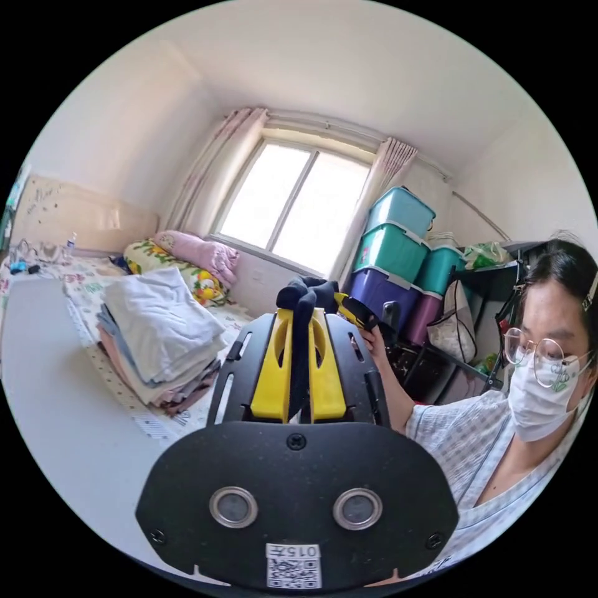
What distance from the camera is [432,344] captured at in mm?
861

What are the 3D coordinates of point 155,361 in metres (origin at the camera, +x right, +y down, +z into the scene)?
(-0.413, 0.162, 0.377)

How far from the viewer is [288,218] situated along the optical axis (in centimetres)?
185.3

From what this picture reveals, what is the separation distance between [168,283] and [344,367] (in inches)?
28.70

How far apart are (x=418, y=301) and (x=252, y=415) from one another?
4.115ft

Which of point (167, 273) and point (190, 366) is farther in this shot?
point (167, 273)

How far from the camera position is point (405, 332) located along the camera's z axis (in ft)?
3.489

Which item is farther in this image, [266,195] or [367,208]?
[266,195]

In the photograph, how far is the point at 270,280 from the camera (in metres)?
1.712

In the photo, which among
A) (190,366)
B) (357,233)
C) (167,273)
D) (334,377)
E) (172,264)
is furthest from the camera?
(357,233)

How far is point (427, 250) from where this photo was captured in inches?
39.57

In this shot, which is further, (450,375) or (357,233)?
(357,233)

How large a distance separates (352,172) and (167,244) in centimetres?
215.6

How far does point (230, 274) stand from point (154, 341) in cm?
127.7

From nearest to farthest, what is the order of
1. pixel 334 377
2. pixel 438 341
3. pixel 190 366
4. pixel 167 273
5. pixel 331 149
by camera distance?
1. pixel 334 377
2. pixel 190 366
3. pixel 167 273
4. pixel 438 341
5. pixel 331 149

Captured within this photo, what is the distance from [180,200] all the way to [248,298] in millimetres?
1535

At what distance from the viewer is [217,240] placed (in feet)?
6.069

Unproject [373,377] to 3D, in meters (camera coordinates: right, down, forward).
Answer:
(0.033, 0.033, 0.072)

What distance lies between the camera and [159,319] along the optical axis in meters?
0.445

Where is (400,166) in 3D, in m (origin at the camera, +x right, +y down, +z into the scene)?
(1.059, -1.462, 1.311)

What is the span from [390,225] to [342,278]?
0.599 meters

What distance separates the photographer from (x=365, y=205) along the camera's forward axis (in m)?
1.377

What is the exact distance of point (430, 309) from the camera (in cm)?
92.9
